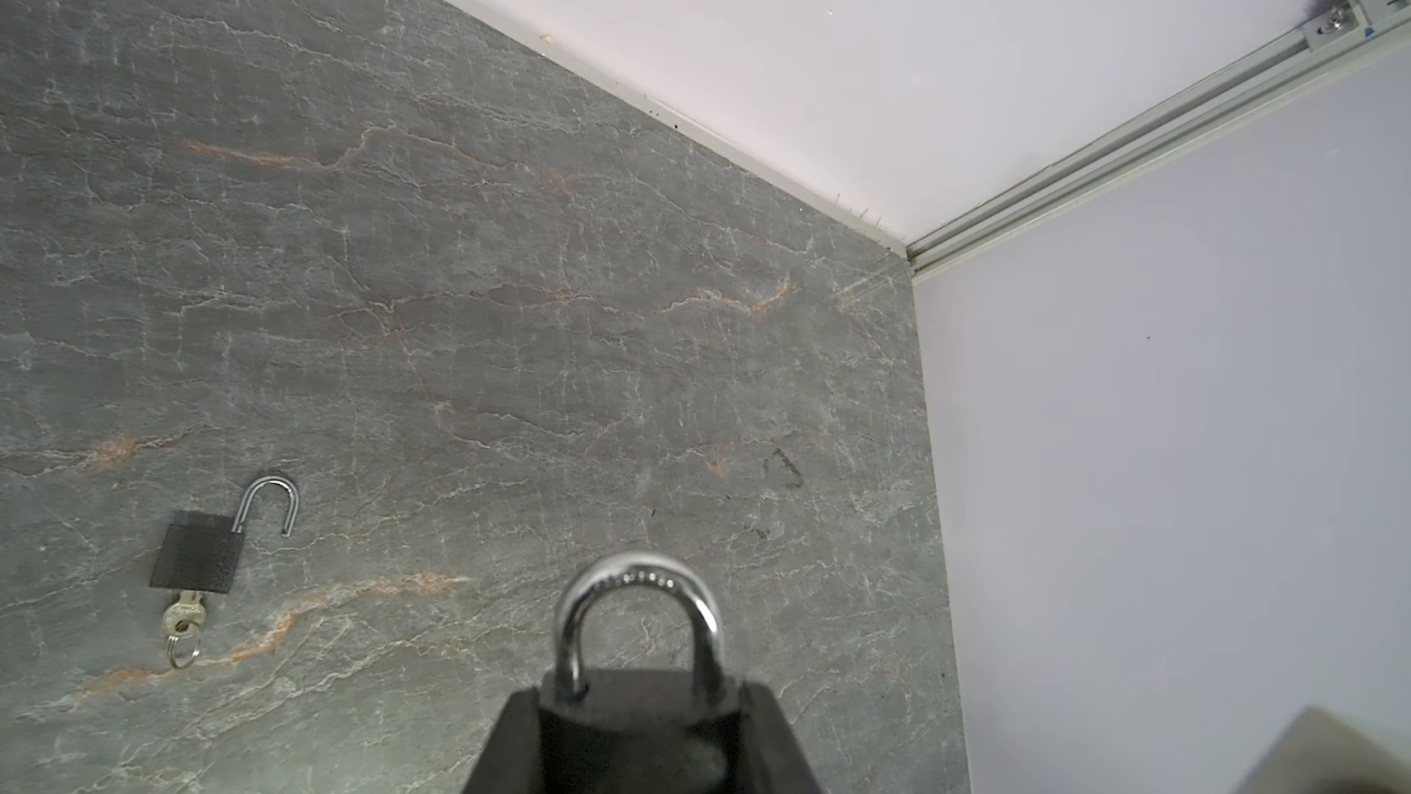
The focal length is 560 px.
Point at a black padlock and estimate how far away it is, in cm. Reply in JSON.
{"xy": [637, 731], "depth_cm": 7.8}
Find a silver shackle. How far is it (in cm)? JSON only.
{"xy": [631, 567], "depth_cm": 8.5}
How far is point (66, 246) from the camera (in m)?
0.286
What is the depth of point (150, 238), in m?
0.305
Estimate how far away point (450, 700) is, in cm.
32.5
